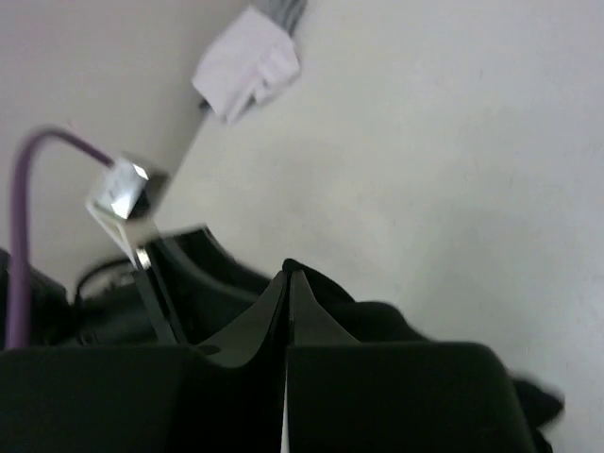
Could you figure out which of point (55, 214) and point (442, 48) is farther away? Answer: Point (55, 214), it's more distant.
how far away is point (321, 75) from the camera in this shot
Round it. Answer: Roughly 21 in.
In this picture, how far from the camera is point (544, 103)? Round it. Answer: About 13 in from the camera.
